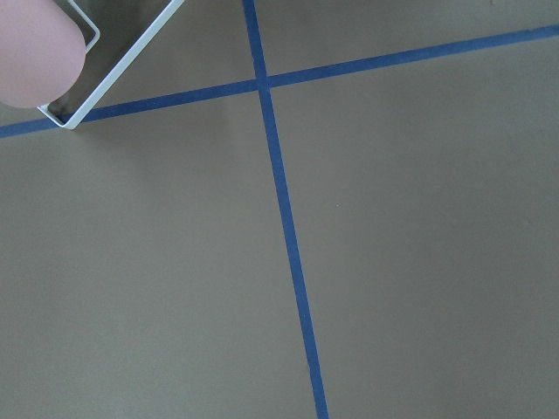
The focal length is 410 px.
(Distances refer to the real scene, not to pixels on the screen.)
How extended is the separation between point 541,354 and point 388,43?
30.7 cm

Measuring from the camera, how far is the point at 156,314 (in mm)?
359

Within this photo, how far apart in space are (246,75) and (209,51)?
0.125ft

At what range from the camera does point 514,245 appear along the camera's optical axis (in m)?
0.36

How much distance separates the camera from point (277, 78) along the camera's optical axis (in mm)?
350

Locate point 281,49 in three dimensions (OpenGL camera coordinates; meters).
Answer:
(0.002, 0.140, -0.349)

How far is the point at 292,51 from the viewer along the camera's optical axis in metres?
0.35

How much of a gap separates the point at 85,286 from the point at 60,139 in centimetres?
13.0

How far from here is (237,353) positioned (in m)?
0.36

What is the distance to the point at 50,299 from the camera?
0.36 metres

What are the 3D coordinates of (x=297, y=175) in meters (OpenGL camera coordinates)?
(0.015, 0.031, -0.354)

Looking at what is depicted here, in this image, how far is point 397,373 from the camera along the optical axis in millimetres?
362

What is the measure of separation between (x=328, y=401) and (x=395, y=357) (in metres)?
0.07

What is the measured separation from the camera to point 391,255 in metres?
0.36

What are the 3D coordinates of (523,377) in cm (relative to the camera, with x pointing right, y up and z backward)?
(21.8, -14.9, -36.2)

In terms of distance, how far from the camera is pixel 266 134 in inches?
13.87

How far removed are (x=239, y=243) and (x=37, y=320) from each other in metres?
0.19

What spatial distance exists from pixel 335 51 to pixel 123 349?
0.32 metres
